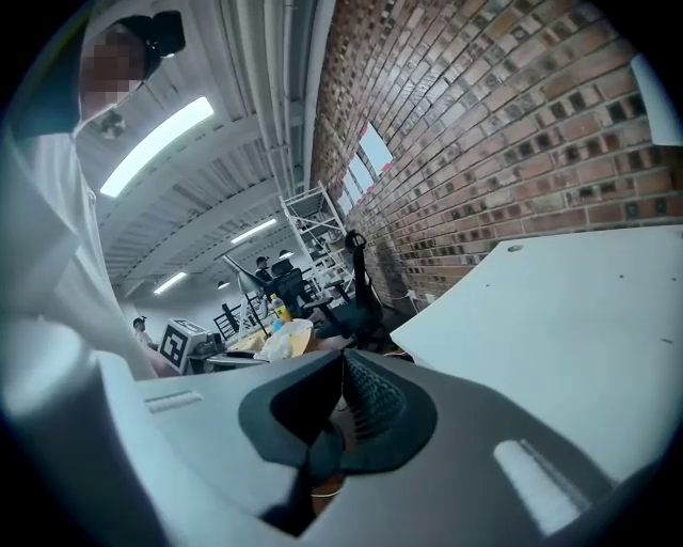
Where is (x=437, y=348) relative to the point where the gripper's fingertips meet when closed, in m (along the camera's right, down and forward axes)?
(0.186, 0.095, 0.158)

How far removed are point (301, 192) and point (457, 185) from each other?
3633 mm

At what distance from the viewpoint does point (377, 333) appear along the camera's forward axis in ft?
5.477

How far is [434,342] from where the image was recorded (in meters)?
0.283

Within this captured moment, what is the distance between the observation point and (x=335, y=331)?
1263 millimetres

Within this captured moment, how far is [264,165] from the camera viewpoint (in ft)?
8.131

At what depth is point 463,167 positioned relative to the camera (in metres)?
0.497

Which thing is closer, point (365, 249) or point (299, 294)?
point (365, 249)

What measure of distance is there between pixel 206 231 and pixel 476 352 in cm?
417.7

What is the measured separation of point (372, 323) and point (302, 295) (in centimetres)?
138.8

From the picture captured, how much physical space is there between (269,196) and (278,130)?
179.4 centimetres

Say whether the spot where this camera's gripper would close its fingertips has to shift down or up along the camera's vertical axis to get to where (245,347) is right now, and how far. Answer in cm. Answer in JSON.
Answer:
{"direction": "down", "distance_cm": 25.6}

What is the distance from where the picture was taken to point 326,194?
2.108 meters

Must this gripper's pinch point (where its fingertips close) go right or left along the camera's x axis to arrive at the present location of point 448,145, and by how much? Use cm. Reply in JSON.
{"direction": "right", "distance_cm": 44.9}

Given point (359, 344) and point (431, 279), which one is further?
point (359, 344)

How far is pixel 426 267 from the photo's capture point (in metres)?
1.049

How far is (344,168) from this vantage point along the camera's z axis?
1.396 m

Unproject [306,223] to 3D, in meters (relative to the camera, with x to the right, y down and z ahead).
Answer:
(-0.503, -0.658, 2.142)

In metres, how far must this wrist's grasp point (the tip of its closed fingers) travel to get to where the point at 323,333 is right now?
1.276

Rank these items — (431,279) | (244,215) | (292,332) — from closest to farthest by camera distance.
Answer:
(292,332) → (431,279) → (244,215)

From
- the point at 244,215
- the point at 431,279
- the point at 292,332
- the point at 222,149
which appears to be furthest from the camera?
the point at 244,215

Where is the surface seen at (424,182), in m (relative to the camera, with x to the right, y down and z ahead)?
(0.423, -0.467, 0.725)

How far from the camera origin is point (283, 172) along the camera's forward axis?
2.458 meters

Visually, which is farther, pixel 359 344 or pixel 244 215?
pixel 244 215

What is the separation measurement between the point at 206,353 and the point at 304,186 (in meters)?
3.678

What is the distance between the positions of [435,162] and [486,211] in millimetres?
315

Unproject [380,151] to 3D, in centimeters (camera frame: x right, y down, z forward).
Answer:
(23.7, -76.6, 87.1)
